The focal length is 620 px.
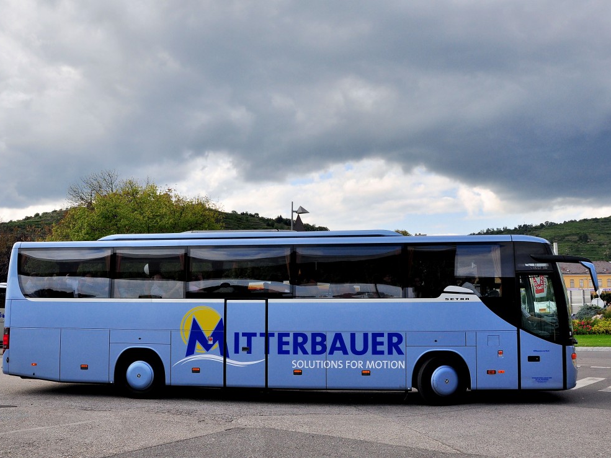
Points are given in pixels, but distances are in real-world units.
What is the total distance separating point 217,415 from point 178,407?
4.13 feet

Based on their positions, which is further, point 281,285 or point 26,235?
point 26,235

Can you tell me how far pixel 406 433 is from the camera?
8.62 metres

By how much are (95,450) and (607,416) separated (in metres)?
7.91

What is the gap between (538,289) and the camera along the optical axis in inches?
453

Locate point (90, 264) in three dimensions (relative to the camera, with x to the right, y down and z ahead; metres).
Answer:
(-4.33, 0.73, 12.43)

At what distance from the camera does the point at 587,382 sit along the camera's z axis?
14.8 m

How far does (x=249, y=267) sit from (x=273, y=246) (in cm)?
62

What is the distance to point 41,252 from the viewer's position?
12.8m

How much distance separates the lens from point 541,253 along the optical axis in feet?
38.1

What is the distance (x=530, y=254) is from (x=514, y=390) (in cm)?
256

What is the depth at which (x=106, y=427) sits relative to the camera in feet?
29.0

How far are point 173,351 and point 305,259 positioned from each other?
10.4 ft

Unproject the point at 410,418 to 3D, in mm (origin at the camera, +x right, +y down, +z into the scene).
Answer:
(1695, 3070, 9973)

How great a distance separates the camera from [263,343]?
38.4 feet

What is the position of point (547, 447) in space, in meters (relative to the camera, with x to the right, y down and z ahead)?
(3.01, 2.73, 7.68)

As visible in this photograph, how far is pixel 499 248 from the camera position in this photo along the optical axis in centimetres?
1161

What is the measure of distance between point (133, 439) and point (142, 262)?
477 centimetres

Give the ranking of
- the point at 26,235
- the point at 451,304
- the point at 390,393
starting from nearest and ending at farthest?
the point at 451,304, the point at 390,393, the point at 26,235

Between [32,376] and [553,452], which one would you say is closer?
[553,452]

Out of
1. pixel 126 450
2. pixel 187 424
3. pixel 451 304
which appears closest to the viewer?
pixel 126 450

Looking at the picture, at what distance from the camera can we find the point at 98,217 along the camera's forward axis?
163 feet

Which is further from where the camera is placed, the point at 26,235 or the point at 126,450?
the point at 26,235
